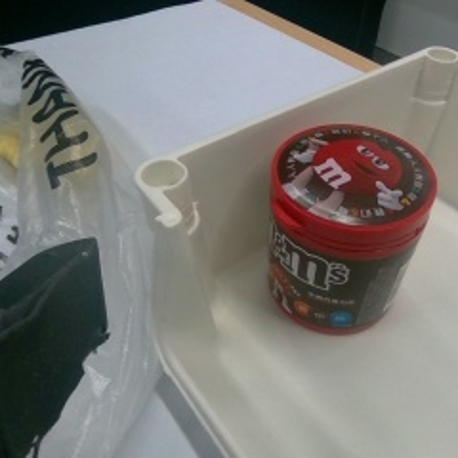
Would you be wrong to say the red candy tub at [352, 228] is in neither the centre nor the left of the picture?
no
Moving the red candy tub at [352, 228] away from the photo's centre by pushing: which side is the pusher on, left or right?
left
